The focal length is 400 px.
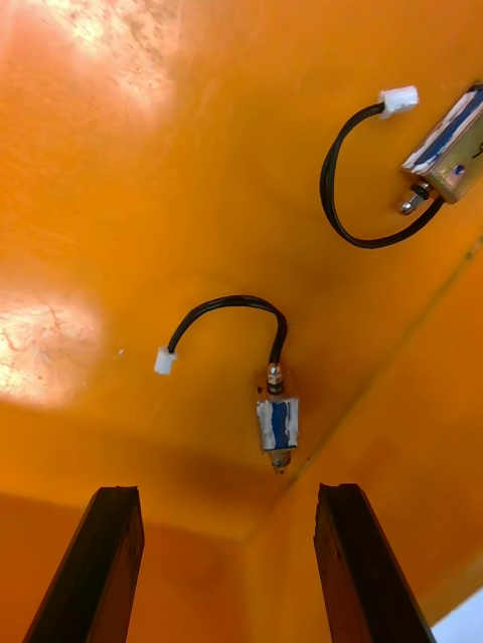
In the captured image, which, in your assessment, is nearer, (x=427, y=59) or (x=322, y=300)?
(x=427, y=59)

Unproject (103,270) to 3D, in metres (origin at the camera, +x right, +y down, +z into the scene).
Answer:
(-0.041, -0.013, 0.125)

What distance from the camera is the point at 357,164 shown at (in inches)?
4.62

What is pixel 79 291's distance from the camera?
0.128 metres

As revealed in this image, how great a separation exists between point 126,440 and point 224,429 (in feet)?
0.133

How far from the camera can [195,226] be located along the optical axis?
12.1 centimetres

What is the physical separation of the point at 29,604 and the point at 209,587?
0.249ft

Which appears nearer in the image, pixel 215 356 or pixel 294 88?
pixel 294 88

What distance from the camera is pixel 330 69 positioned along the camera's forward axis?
10.5 centimetres

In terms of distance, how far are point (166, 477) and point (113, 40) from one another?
161 mm

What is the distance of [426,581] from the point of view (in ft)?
0.371

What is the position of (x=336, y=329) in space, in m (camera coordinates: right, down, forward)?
(0.038, 0.006, 0.145)

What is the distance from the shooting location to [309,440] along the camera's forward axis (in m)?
0.172

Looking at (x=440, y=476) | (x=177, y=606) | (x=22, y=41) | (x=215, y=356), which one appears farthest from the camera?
(x=177, y=606)

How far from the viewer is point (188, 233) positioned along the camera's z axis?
12.2cm

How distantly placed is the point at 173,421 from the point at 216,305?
0.180 ft

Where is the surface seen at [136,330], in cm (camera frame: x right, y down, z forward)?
(-3.3, 0.6, 13.7)

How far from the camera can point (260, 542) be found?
19.2cm

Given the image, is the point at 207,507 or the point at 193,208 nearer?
the point at 193,208

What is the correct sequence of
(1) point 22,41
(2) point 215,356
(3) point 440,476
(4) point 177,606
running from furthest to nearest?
(4) point 177,606 > (2) point 215,356 > (3) point 440,476 > (1) point 22,41

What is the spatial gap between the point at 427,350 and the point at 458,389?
20 millimetres

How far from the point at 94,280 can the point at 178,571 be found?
0.141 m

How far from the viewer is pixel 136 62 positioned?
100mm
